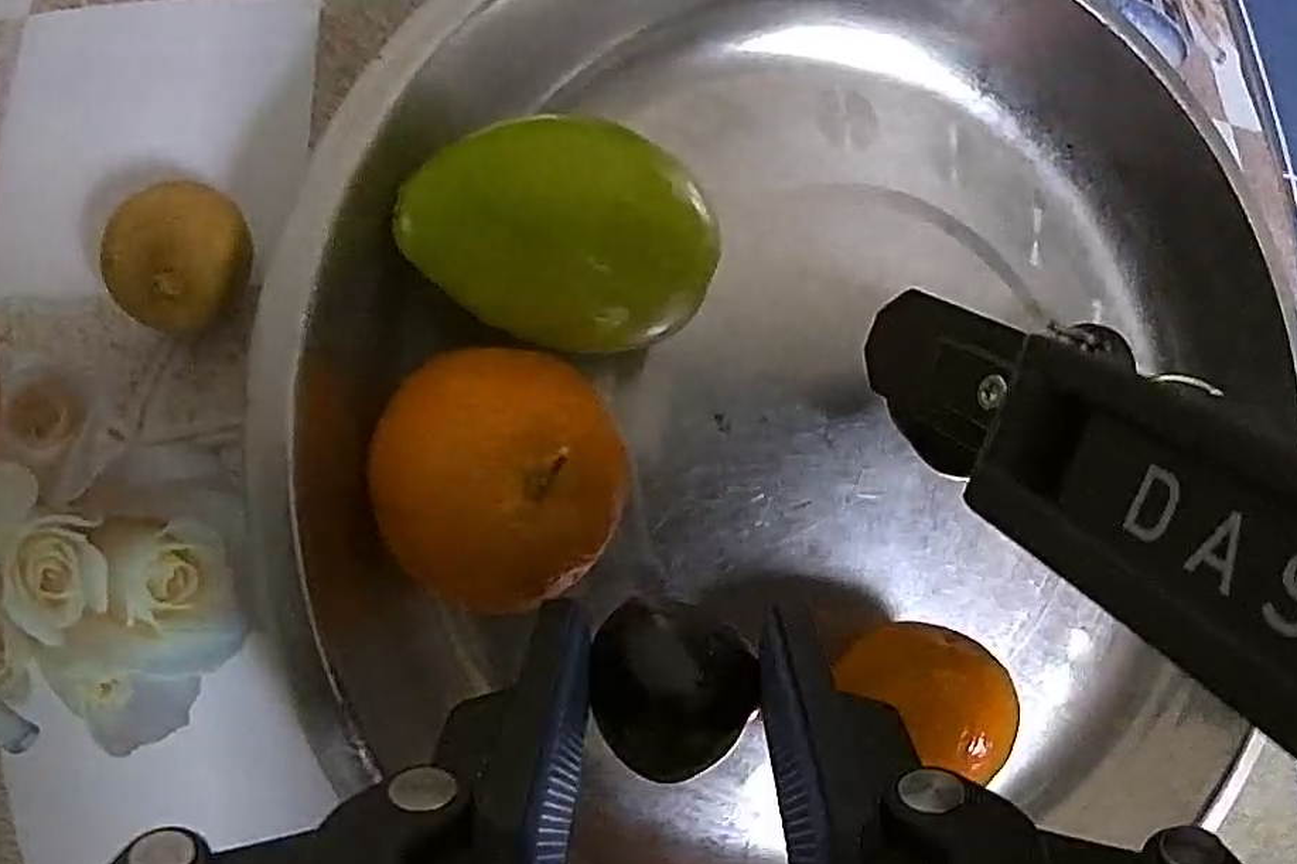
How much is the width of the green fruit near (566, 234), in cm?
The green fruit near (566, 234) has a width of 4.9 centimeters.
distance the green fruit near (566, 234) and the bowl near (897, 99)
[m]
From the green fruit near (566, 234) to the bowl near (897, 99) it is 0.099 meters.
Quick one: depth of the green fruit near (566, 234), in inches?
The range from the camera to the green fruit near (566, 234) is 5.1 inches.
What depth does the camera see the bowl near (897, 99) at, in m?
Seen from the camera, the bowl near (897, 99) lies at a depth of 0.187 meters.
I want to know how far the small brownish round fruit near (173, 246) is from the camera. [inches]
The z-distance from the camera to the small brownish round fruit near (173, 246) is 4.7 inches.
